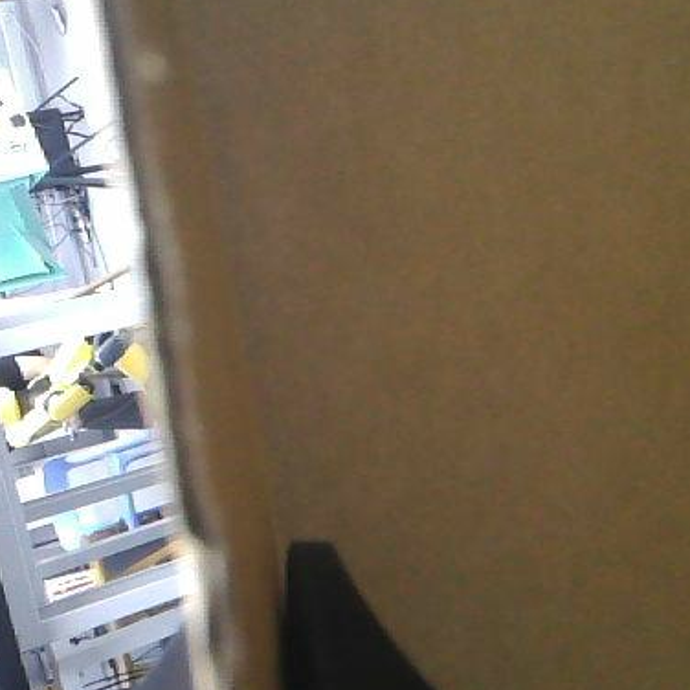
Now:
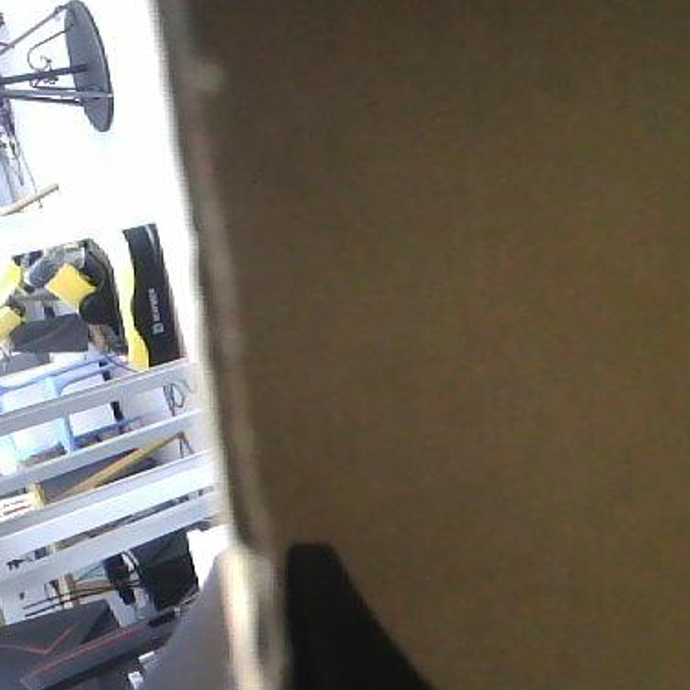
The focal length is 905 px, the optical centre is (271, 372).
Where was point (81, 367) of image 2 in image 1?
[145, 444]
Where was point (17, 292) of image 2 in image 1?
[87, 370]
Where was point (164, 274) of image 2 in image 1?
hidden
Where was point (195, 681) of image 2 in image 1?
on the gripper
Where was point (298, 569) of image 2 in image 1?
on the gripper
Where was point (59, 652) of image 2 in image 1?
out of view
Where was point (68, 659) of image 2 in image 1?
out of view
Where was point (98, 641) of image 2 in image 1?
out of view
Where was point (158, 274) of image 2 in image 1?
hidden
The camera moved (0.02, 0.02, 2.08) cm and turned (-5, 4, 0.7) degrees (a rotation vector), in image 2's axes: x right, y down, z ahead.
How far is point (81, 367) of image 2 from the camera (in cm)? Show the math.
In image 1: (145, 444)
Lens distortion: small
Without the rotation = (145, 444) rotated by (5, -4, -0.7) degrees = (81, 367)
Parallax in x = 81 − 81 = 0 px, too small to triangulate
Estimated depth ≈ 358.6 cm
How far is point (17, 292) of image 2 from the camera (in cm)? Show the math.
In image 1: (87, 370)
Lens distortion: small
Without the rotation = (87, 370) rotated by (5, -4, -0.7) degrees = (19, 293)
Parallax in x = 19 − 17 = 2 px, too small to triangulate
Estimated depth ≈ 326.0 cm
